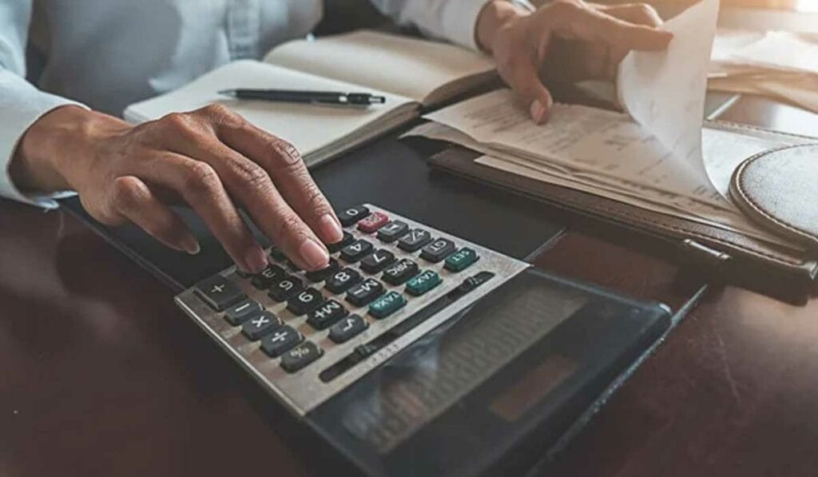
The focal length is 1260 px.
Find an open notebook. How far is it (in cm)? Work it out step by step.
Position in the image: (334, 73)
Edge pixels: (125, 115), (490, 69)
Span in pixels = √((490 - 125)² + (115 - 69)²) = 368 px
Actual span ≈ 27.1 cm
Distance = focal length · actual span / span in pixels = 1260 · 27.1 / 368 = 92.8 cm
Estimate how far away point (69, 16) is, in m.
0.95
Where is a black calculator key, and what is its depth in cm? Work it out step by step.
Position in the image: (218, 292)
Edge pixels: (195, 288), (244, 297)
Span in pixels = √((244 - 195)² + (297 - 288)²) = 50 px
Actual span ≈ 2.6 cm
Distance = focal length · actual span / span in pixels = 1260 · 2.6 / 50 = 65.5 cm
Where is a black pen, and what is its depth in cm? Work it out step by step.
Position in the image: (307, 97)
Edge pixels: (218, 92), (385, 100)
Span in pixels = √((385 - 218)² + (100 - 92)²) = 167 px
Actual span ≈ 11.5 cm
Distance = focal length · actual span / span in pixels = 1260 · 11.5 / 167 = 86.8 cm
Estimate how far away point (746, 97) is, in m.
0.90
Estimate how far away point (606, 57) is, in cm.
91.1
